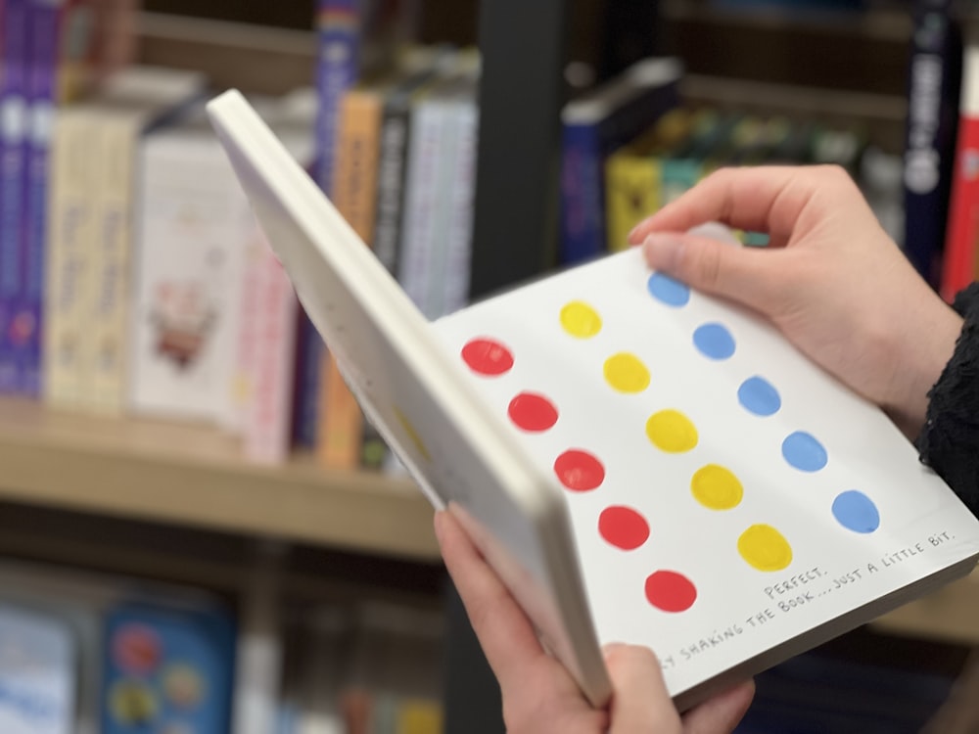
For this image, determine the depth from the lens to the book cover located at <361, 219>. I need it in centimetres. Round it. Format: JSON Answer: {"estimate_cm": 106}
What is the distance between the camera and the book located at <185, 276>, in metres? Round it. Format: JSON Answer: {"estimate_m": 1.11}
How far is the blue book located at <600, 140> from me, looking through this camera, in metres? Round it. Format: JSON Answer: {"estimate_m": 1.07}
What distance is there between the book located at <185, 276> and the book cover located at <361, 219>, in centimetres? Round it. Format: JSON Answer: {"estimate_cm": 12}
